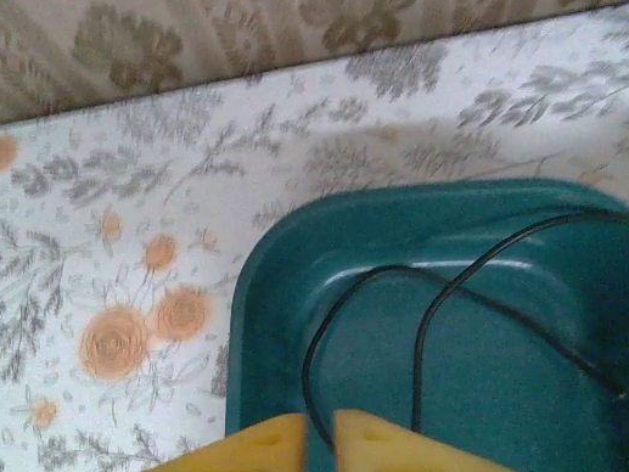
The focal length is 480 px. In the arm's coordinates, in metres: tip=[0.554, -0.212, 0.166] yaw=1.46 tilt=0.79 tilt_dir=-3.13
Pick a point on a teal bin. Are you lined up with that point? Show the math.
Teal bin: at (241, 322)
Spot straight below the gripper: (359, 428)
Offset right in the image: about -0.040 m
Offset up in the image: about 0.040 m
Image right, in the arm's axes = (cos(yaw), sin(yaw)) = (cos(1.46), sin(1.46)) = (0.111, 0.994)
Image up, in the arm's axes = (-sin(yaw), cos(yaw)) = (-0.994, 0.111)
Move = offset right * image right + offset up * image up = -0.040 * (0.111, 0.994) + 0.040 * (-0.994, 0.111) = (-0.044, -0.035) m
Target = tip + move = (0.554, -0.212) + (-0.044, -0.035) = (0.510, -0.247) m
Length of the move = sqrt((-0.044)^2 + (-0.035)^2) = 0.056 m
Lined up (within 0.02 m)? 0.056 >= 0.02, so no
